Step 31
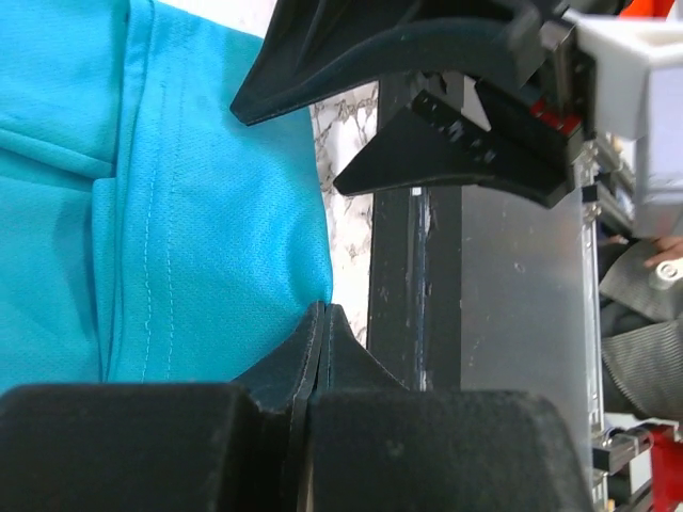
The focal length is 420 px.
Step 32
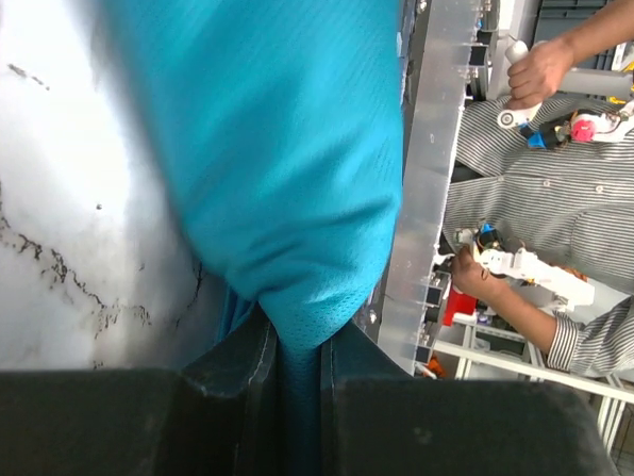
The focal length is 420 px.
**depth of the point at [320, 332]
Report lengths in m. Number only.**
0.098

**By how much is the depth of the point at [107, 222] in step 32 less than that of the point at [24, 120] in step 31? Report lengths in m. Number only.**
0.071

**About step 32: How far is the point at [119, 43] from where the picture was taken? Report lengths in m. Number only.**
0.085

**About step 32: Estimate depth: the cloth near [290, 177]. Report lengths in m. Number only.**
0.099

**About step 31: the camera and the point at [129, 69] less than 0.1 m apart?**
no

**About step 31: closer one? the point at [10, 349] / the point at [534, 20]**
point at [534, 20]

